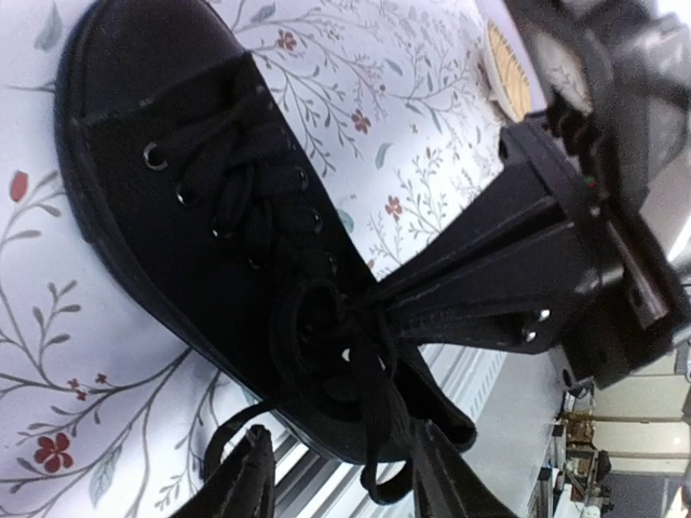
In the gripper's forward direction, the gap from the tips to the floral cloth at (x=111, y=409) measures 1.3 centimeters.
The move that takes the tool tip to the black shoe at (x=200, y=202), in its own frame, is 4.6 centimeters to the left, 5.4 centimeters up and 4.5 centimeters forward.
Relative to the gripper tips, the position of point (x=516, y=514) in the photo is lower.
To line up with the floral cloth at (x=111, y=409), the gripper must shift left.
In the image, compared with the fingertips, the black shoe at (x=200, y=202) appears higher.
